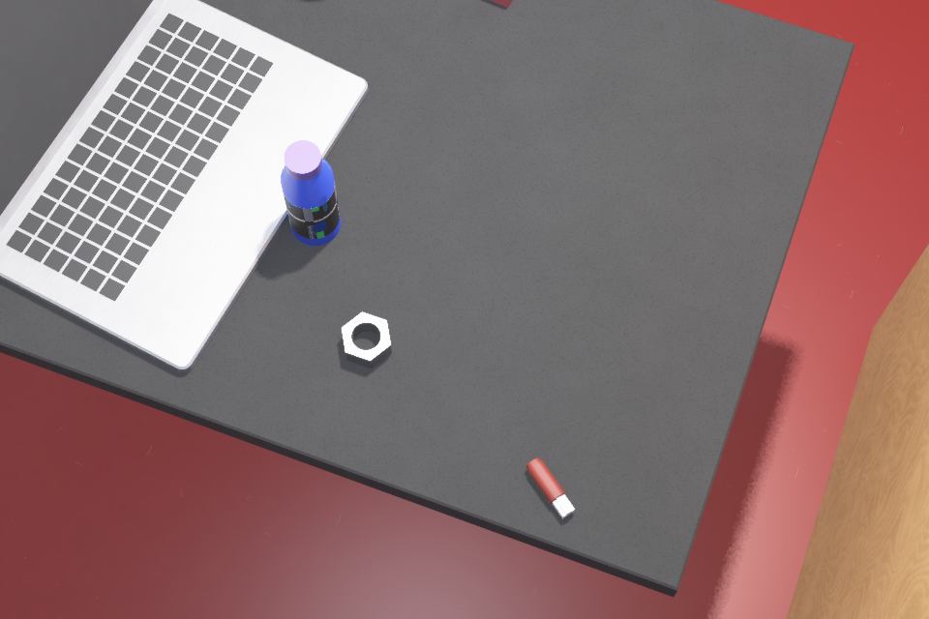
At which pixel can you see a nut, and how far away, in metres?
(362, 326), 1.354 metres

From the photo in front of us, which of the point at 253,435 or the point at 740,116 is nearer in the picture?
the point at 253,435

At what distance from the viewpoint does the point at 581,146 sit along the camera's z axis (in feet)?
4.694

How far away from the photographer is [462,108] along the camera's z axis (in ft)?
4.740

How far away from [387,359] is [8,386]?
2.650ft

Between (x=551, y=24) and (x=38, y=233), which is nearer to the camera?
(x=38, y=233)

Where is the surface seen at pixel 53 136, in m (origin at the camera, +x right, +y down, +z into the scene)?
(-0.361, -0.152, 1.409)

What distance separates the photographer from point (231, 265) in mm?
1375

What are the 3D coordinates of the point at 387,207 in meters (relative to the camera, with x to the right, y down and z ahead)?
(-0.068, -0.090, 1.408)

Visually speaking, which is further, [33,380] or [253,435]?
[33,380]

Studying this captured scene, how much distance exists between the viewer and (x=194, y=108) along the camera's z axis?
143.1 centimetres

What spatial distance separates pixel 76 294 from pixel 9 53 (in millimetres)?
212

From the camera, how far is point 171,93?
1436 millimetres

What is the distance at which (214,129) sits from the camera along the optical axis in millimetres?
1422

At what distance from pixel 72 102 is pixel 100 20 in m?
0.077

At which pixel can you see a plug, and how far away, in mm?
(550, 486), 1300 mm

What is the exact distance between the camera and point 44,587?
1.896m

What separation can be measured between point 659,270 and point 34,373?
0.936 meters

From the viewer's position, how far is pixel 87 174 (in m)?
1.406
